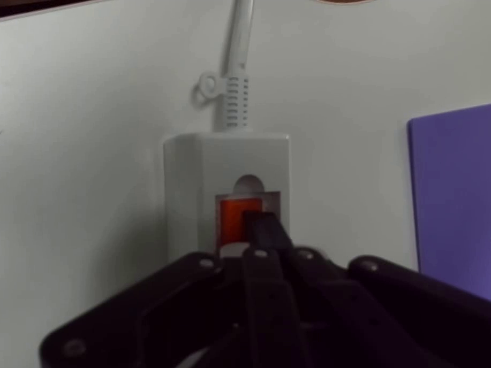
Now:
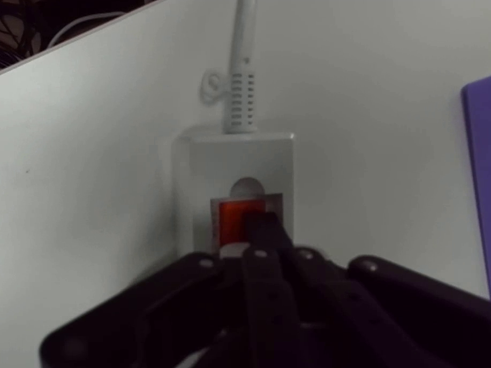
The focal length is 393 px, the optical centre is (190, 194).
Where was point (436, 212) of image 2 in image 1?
[384, 230]
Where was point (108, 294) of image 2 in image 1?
[72, 281]
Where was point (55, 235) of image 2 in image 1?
[22, 209]
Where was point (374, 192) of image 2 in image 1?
[335, 205]
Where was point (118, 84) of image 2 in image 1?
[110, 60]
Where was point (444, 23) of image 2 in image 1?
[397, 63]
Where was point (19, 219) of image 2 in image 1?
out of view
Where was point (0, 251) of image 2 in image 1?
out of view
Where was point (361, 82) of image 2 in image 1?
[330, 101]
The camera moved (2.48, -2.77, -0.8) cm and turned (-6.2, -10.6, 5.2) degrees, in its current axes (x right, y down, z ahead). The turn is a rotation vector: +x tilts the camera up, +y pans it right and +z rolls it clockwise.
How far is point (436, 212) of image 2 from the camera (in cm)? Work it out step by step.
In image 1: (384, 230)
Lens distortion: small
Without the rotation = (384, 230) rotated by (6.2, 10.6, -5.2) degrees = (485, 166)
Shift in x = 485 - 436 = 49 px
Pixels from centre = 485 - 190 = 295 px
Depth = (focal length × move right - pixels from centre × move ahead) / shift = (393 × 2.48 - 295 × (-0.8)) / 49 = (974.64 - (-236)) / 49 = 1210.64 / 49 = 24.7 cm
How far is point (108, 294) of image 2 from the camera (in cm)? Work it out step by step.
In image 1: (72, 281)
Lens distortion: small
Without the rotation = (72, 281) rotated by (6.2, 10.6, -5.2) degrees = (155, 242)
Shift in y = 242 - 294 = -52 px
Pixels from centre = 242 - 194 = 48 px
Depth = (focal length × move down - pixels from centre × move ahead) / shift = (393 × (-2.77) - 48 × (-0.8)) / (-52) = (-1088.61 - (-38.4)) / (-52) = -1050.21 / (-52) = 20.2 cm
